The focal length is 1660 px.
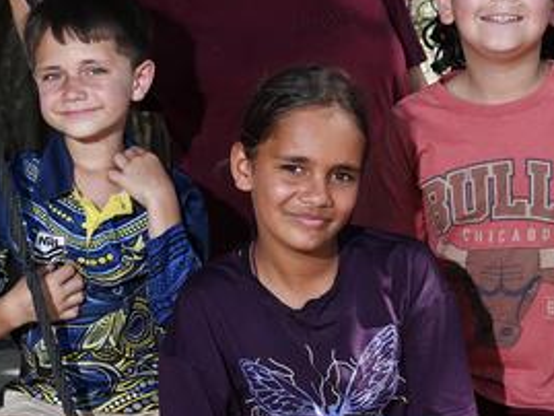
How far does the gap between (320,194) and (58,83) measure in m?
0.56

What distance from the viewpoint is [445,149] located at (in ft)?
9.54

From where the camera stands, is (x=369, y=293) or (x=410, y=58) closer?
(x=369, y=293)

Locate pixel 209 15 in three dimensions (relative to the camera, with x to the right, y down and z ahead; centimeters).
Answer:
(-13, -38, 324)

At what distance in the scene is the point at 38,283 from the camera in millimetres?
2598

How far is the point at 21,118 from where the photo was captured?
7.04m

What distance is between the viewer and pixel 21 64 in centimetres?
706

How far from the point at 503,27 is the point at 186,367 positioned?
826mm

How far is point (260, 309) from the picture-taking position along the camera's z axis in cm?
260

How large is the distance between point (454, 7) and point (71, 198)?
76 centimetres

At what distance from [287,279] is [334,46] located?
738 mm

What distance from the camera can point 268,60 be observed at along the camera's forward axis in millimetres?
3216

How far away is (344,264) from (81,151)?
0.55 meters

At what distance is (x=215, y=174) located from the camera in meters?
3.28

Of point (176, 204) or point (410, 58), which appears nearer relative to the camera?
point (176, 204)

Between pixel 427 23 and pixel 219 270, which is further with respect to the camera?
pixel 427 23

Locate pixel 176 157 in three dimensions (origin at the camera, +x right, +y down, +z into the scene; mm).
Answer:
(-211, -106, 3467)

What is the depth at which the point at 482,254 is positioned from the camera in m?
2.88

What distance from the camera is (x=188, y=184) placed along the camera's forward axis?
2.93m

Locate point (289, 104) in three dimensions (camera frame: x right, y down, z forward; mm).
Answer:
(20, -165, 2619)

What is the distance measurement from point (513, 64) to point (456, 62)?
0.83ft
